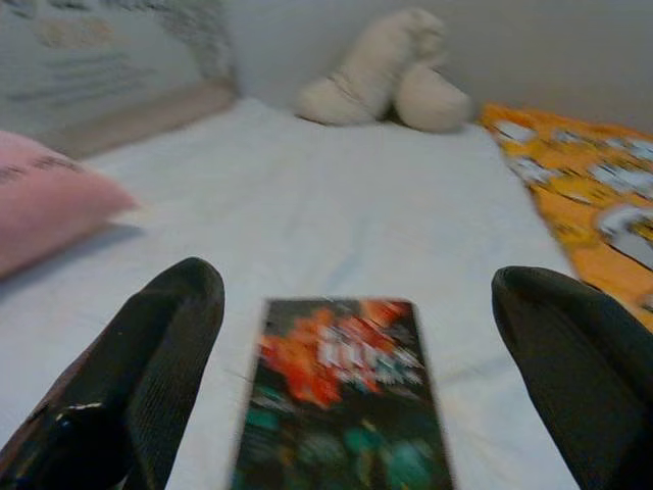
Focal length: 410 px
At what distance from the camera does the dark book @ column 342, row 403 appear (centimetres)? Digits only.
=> 28.2
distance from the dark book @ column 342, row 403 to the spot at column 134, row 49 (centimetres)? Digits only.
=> 88.0
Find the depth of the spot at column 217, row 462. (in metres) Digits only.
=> 0.254
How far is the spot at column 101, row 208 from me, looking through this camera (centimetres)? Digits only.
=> 46.0
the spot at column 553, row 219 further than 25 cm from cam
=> yes
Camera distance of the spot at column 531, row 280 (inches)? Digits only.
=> 3.5
